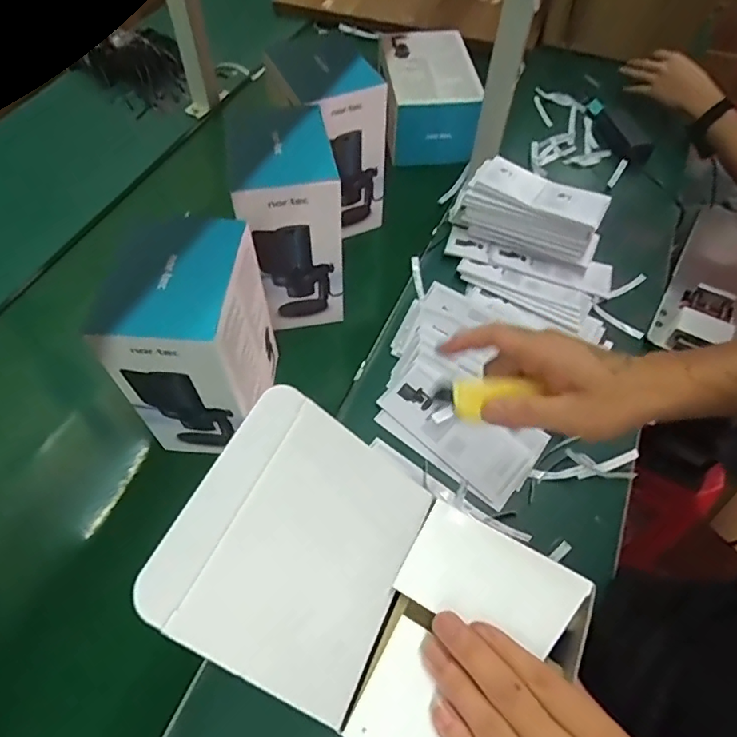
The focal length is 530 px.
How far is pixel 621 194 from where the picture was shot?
33.56 inches

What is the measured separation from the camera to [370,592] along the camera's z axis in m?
0.318

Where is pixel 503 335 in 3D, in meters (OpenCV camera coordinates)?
(0.092, -0.023, 0.361)

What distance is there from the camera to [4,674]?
939 millimetres

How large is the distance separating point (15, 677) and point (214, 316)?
2.998 ft

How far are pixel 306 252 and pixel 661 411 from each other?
418 mm

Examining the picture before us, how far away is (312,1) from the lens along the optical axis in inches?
47.76

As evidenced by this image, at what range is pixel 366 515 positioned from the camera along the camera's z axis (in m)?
0.328

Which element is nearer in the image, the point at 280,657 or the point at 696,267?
the point at 280,657

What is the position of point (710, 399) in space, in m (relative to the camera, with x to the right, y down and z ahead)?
(0.215, 0.019, 0.333)

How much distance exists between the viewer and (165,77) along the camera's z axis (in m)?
1.038

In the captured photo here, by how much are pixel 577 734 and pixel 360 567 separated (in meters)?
0.138

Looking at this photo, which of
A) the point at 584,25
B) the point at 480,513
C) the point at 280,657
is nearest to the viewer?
the point at 280,657

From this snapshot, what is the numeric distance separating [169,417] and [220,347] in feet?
0.504

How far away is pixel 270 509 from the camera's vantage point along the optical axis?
30.3 cm

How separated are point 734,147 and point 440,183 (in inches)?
19.98

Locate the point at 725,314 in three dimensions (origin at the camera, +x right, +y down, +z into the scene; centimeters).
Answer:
(49.8, -7.5, 73.8)

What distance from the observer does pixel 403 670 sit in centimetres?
30.4

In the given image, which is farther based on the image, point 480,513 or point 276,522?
point 480,513

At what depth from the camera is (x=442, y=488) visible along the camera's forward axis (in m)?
0.597

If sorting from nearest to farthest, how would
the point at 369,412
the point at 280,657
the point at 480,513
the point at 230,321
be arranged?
the point at 280,657 < the point at 230,321 < the point at 480,513 < the point at 369,412

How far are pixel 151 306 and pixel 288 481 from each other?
232 mm

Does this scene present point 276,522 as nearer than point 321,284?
Yes
